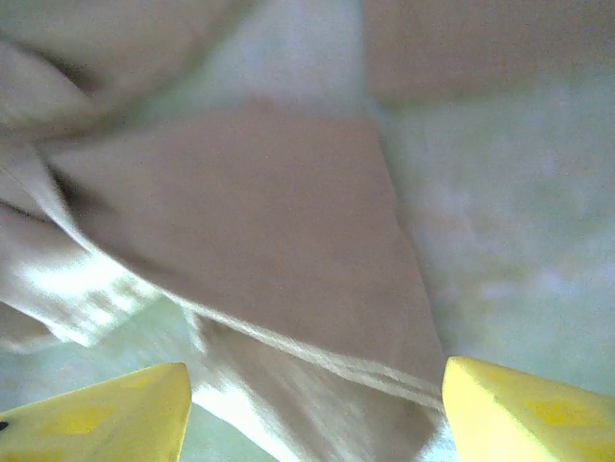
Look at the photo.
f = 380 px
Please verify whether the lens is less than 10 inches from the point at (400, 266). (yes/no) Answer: Yes
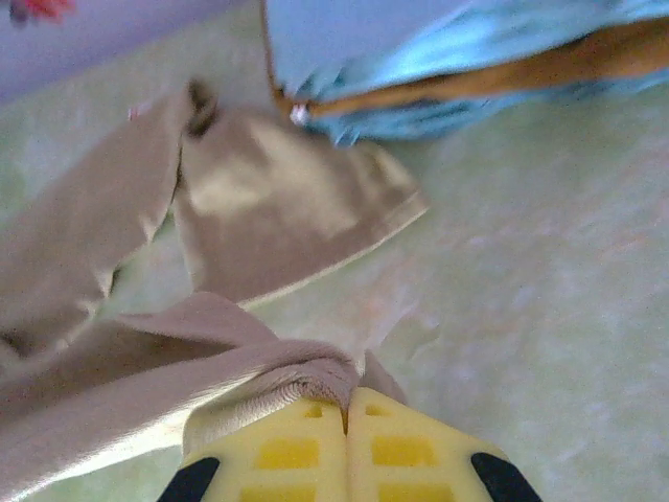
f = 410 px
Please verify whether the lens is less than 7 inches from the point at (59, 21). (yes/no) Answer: No
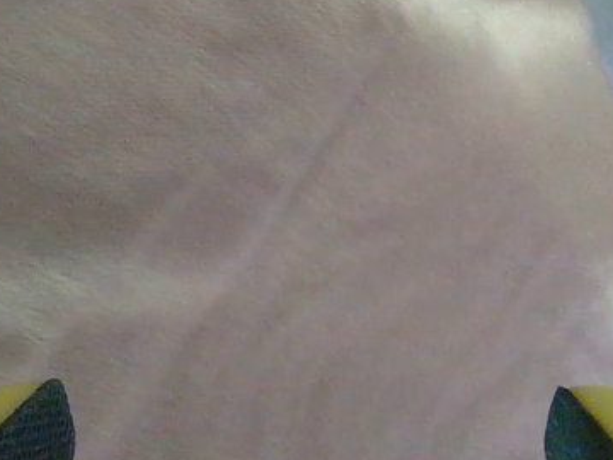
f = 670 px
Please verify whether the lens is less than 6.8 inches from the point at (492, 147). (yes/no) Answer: No
